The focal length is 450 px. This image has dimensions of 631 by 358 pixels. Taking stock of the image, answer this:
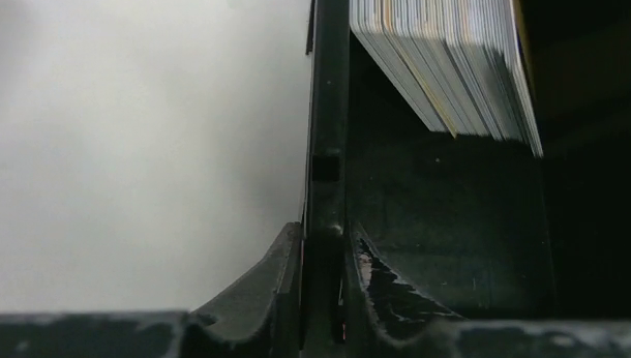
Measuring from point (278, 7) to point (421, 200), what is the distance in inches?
4.59

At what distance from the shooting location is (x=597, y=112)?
0.535 ft

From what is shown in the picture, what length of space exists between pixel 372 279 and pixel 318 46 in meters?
0.070

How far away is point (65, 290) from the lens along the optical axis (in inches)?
6.75

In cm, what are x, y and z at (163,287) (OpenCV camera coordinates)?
(-5.8, 4.2, 17.4)

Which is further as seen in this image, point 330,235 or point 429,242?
point 429,242

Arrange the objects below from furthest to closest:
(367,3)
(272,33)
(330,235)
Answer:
(272,33)
(367,3)
(330,235)

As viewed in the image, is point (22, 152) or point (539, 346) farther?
point (22, 152)

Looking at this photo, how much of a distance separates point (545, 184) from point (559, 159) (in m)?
0.013

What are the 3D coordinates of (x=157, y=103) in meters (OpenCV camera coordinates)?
(-0.069, -0.033, 0.198)

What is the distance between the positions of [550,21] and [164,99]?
0.561 ft

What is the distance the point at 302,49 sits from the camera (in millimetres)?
212

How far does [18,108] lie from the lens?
0.193 metres

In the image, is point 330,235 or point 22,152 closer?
point 330,235

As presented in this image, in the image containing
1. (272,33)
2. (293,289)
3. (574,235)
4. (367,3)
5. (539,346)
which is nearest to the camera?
(539,346)

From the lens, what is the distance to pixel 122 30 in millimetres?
209

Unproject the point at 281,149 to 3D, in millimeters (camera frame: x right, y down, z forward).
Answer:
(-14, -13, 196)

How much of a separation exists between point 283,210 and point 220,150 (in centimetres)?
3.8

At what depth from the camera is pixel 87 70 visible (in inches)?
7.91

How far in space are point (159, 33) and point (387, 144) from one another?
11.8cm

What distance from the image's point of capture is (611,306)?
0.155 m

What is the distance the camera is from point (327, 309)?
0.115 metres

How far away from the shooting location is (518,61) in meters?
0.164
